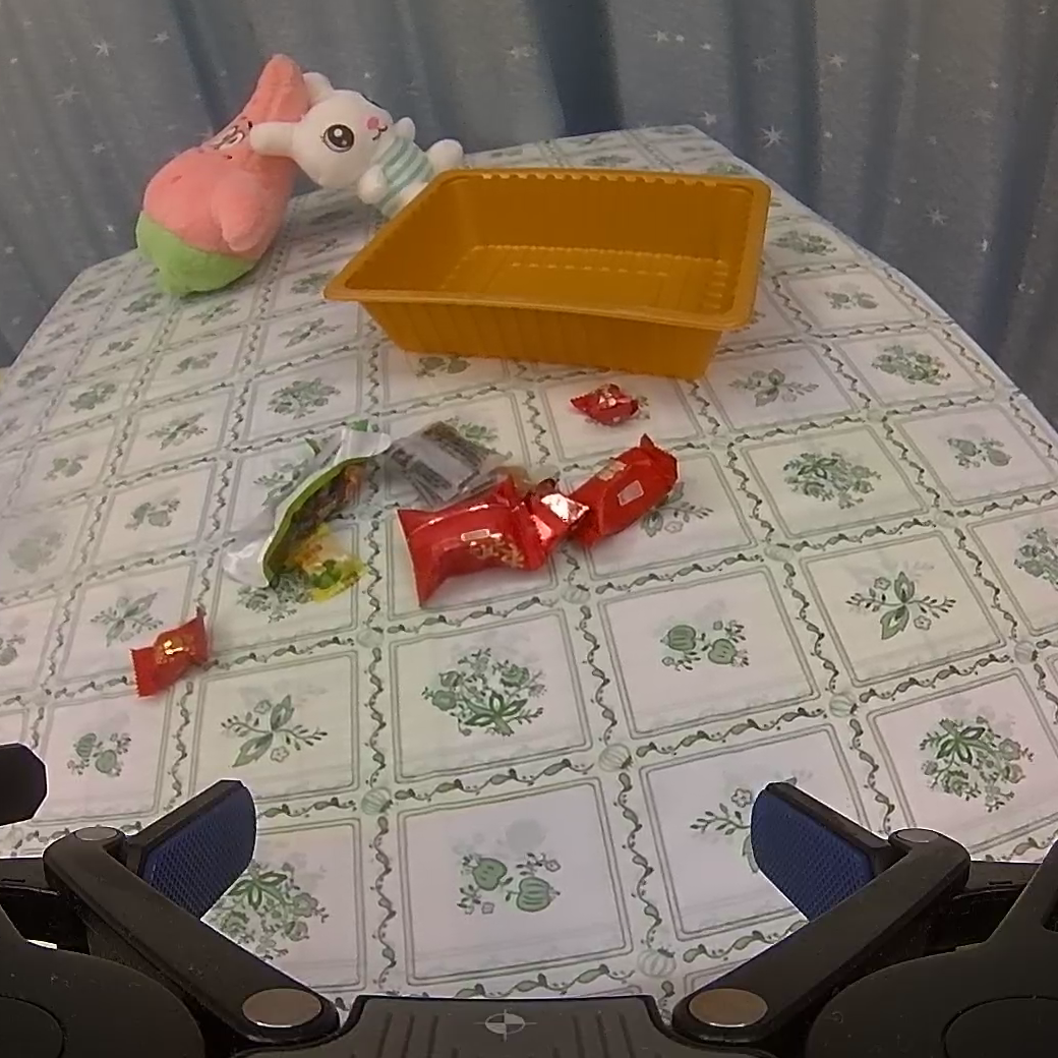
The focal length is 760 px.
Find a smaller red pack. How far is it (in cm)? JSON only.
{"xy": [638, 478], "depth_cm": 37.2}
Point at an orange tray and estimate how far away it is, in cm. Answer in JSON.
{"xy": [570, 267], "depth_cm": 55.8}
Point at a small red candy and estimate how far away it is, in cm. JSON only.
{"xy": [604, 405], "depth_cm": 42.5}
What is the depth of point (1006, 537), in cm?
33.9
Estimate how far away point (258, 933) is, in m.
0.283
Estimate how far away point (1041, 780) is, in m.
0.259
